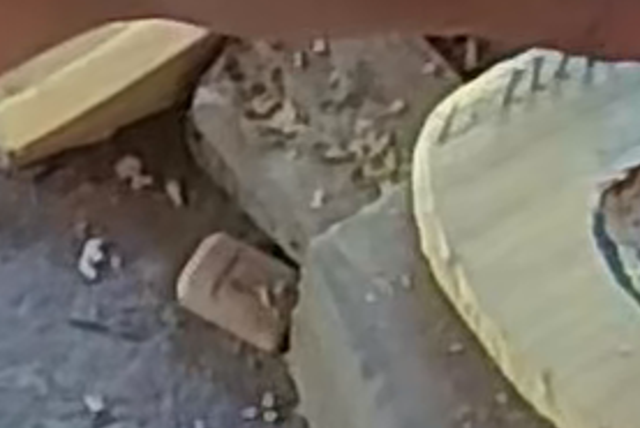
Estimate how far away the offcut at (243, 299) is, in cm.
63.1
